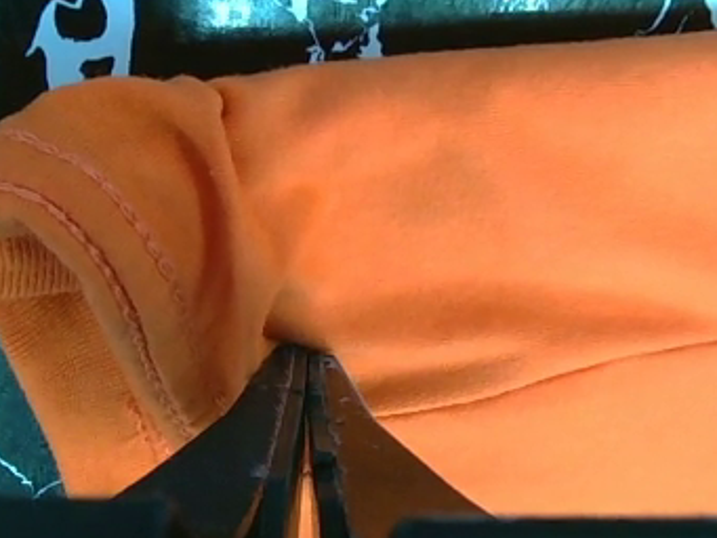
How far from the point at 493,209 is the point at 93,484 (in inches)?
3.38

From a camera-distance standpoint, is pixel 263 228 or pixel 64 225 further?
pixel 263 228

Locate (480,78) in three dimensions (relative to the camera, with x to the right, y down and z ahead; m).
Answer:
(0.019, -0.029, 0.126)

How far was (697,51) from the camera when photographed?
137 mm

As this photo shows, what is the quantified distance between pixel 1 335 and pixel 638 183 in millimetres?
111

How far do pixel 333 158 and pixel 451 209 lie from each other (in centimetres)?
2.4

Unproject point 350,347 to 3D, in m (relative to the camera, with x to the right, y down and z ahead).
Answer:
(-0.002, 0.014, 0.147)

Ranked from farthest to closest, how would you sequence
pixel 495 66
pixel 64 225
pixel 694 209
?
pixel 694 209 → pixel 495 66 → pixel 64 225

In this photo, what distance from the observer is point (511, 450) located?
0.176 meters

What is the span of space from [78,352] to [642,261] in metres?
0.103

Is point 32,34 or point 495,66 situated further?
point 495,66

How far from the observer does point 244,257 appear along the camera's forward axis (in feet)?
0.408

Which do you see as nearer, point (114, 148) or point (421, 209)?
point (114, 148)

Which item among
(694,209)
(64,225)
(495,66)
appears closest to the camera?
(64,225)

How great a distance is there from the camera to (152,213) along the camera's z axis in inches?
4.26

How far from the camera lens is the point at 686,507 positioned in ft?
0.692

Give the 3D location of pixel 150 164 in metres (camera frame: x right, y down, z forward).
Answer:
(-0.028, -0.014, 0.108)

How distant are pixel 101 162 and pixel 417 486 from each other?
5.6cm

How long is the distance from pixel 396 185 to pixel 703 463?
0.393 feet

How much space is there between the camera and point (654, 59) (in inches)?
5.31

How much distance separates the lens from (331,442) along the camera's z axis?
96 mm

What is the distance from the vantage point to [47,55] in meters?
0.108

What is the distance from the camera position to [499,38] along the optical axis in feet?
0.425
